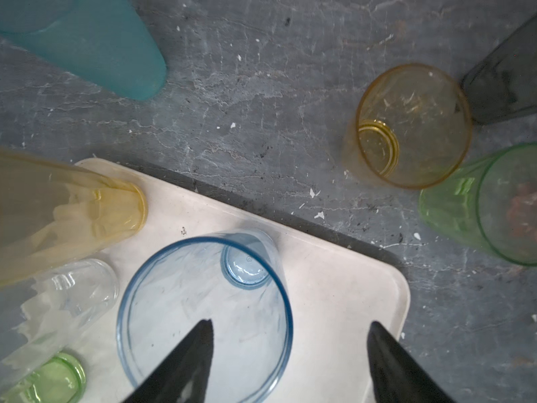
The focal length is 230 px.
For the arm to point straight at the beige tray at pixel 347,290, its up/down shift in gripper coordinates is 10.3 cm down.
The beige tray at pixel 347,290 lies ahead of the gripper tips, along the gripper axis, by 11.9 cm.
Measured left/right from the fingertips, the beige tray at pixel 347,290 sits 6.0 cm to the right.
